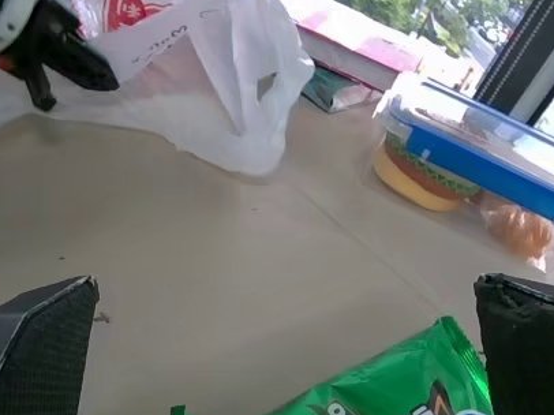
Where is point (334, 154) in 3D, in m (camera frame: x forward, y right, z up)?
(0.510, 0.052, 0.048)

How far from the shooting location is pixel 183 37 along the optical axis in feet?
1.38

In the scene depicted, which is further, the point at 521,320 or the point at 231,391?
the point at 231,391

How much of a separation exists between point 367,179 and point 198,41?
193mm

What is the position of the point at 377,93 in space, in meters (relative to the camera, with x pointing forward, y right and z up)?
(0.658, 0.116, 0.132)

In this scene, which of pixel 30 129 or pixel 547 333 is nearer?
pixel 547 333

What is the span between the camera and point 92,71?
371 mm

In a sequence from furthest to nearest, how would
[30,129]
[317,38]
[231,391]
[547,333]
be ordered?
[317,38] → [30,129] → [231,391] → [547,333]

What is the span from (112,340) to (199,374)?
44mm

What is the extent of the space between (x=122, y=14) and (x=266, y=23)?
115 millimetres

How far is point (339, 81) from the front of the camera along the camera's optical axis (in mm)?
605

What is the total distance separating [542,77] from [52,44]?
0.73 m

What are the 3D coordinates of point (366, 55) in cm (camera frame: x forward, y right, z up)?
(59.0, 9.2, 15.8)

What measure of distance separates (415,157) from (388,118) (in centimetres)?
4.1

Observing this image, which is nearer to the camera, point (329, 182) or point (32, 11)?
point (32, 11)

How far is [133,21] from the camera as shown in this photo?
417 mm

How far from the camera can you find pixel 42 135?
35.6 centimetres

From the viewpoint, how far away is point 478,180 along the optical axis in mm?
464

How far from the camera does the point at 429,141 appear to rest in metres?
0.46

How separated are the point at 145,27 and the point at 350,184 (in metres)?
0.21

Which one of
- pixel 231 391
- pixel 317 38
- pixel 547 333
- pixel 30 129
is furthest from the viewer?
pixel 317 38

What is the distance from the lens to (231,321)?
28.0 centimetres

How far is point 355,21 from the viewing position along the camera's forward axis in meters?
0.69
